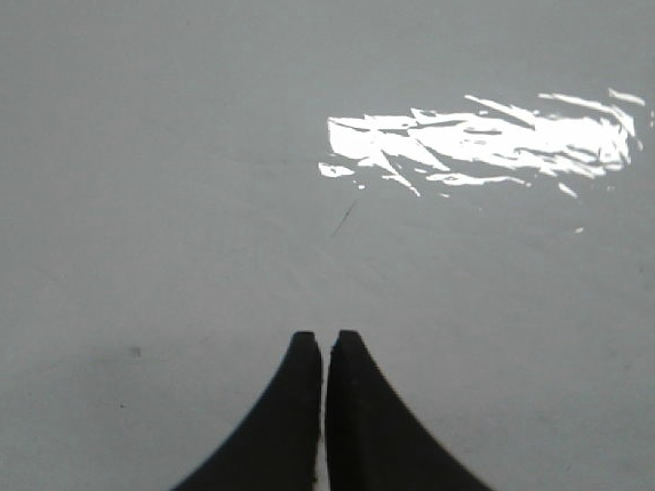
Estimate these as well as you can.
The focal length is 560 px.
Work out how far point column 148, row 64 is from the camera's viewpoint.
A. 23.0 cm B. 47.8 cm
A
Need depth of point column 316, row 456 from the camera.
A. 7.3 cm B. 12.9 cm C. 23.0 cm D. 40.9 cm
A
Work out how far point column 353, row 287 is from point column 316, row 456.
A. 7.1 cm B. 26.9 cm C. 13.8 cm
C
